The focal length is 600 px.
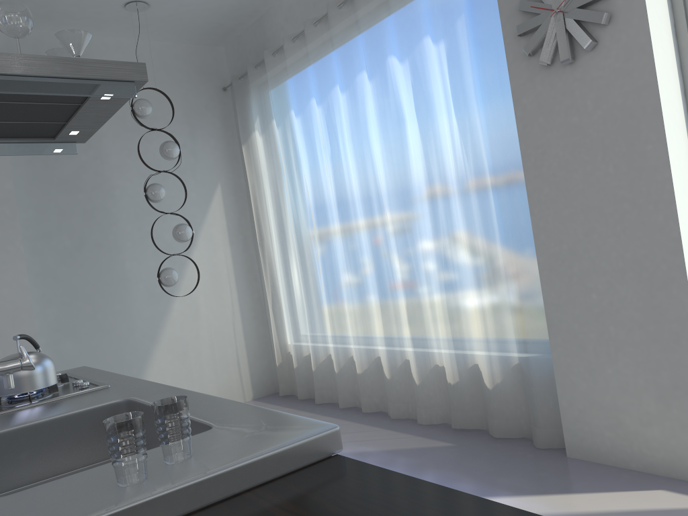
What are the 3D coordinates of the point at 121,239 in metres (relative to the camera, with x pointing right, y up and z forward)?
(-1.94, 0.16, 5.21)

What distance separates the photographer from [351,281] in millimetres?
4641

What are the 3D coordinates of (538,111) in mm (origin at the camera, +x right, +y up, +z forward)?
(1011, 760, 3098)

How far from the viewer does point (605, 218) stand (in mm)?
2881

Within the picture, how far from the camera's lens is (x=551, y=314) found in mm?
3188

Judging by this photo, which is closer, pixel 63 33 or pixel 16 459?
pixel 16 459

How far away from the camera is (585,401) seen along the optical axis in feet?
10.1

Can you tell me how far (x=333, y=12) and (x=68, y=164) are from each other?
2535mm

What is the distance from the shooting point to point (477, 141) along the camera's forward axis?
356 centimetres

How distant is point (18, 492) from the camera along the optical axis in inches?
44.9

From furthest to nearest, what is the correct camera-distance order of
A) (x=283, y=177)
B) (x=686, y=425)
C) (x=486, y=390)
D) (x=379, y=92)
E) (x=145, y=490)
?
(x=283, y=177) → (x=379, y=92) → (x=486, y=390) → (x=686, y=425) → (x=145, y=490)

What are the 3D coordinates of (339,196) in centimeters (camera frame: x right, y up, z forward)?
(-3, 48, 462)

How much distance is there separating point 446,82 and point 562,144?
932mm

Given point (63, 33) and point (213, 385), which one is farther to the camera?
point (213, 385)

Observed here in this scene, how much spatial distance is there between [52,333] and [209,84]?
8.96 ft

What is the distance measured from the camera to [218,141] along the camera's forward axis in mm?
5846

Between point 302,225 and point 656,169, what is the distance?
3.02 m

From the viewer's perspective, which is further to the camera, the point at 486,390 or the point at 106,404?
the point at 486,390

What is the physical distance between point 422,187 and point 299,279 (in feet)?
5.87

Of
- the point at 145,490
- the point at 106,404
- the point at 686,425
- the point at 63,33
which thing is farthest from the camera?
the point at 686,425

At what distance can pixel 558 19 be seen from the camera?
9.45 ft

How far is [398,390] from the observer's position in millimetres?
4372

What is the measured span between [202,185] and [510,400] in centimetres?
353
